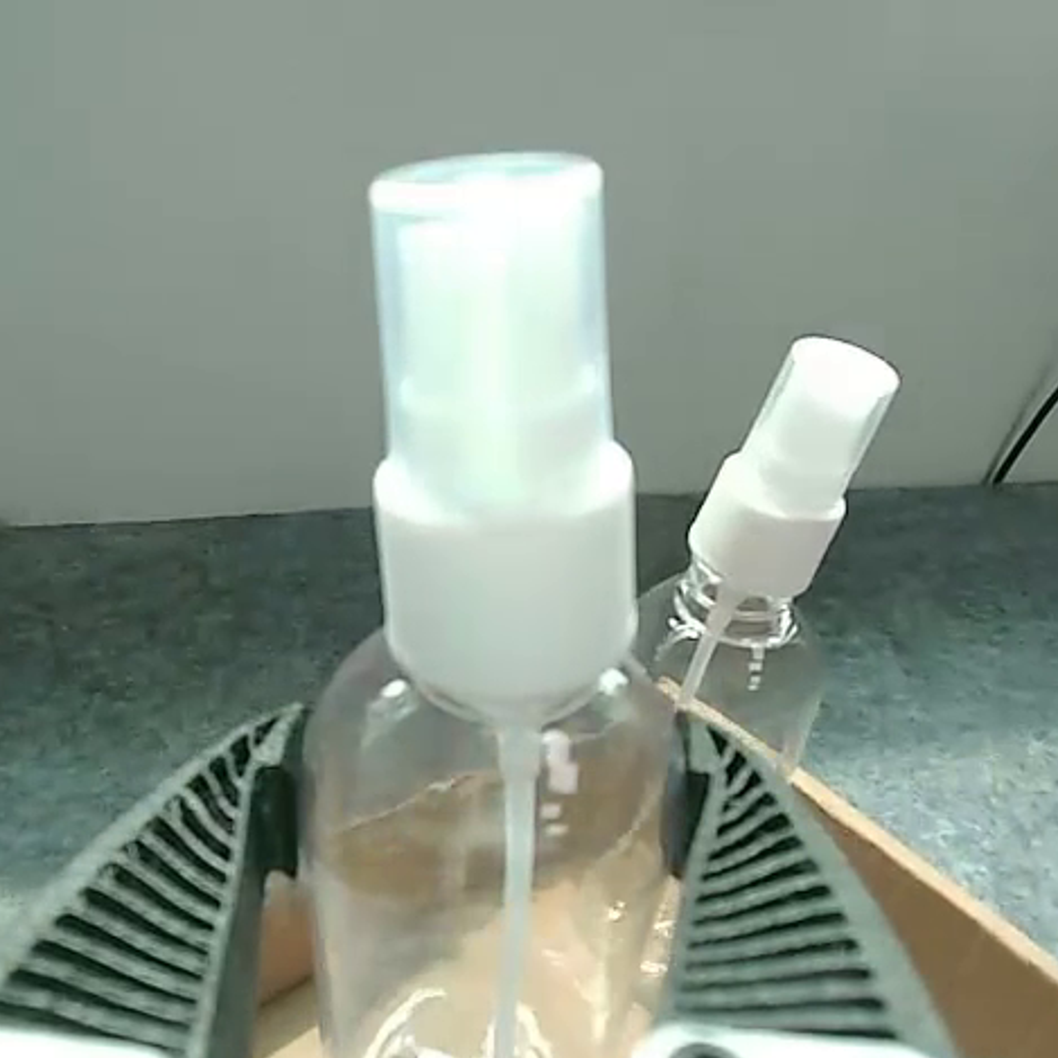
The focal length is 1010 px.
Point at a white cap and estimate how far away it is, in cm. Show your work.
Location: (772, 508)
Edges: (733, 589), (854, 347)
Size in the image = sqrt((854 - 733)**2 + (589 - 347)**2) = 271 px
Physical size ~ 4.6 cm
Depth = focal length * physical size / size in the image = 1010 * 4.6 / 271 = 17.1 cm
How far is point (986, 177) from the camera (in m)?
0.381
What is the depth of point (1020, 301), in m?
0.415
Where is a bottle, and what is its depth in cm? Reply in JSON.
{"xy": [517, 968], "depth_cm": 11.1}
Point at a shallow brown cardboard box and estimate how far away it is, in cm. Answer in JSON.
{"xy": [1029, 1025], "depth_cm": 20.0}
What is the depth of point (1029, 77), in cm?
36.4
